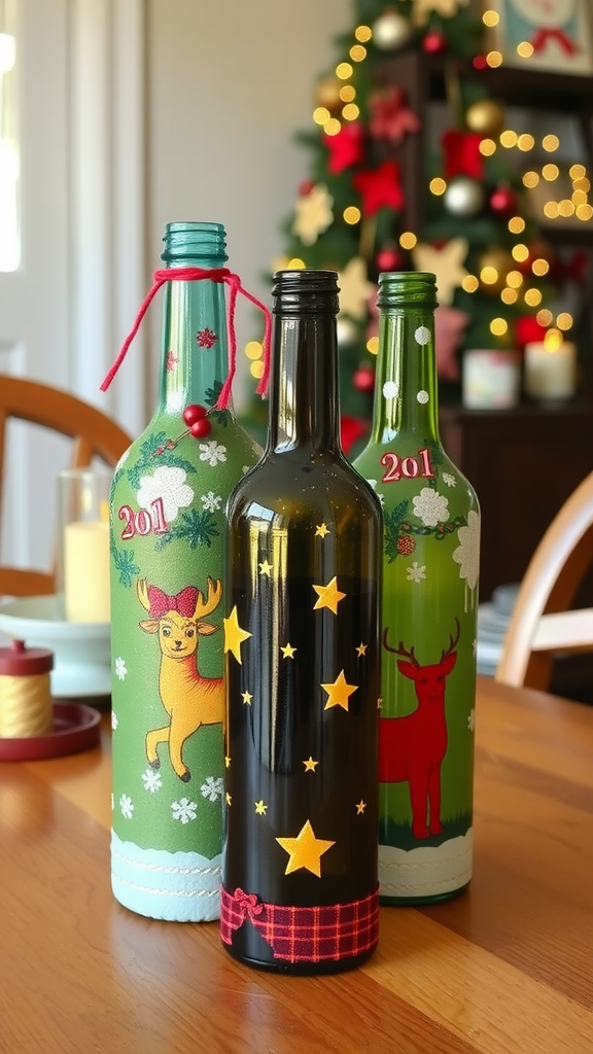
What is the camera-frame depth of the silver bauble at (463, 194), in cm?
272.3
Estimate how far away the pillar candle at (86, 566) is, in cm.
101.5
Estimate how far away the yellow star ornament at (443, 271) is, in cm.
271.3
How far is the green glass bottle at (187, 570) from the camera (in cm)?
53.7
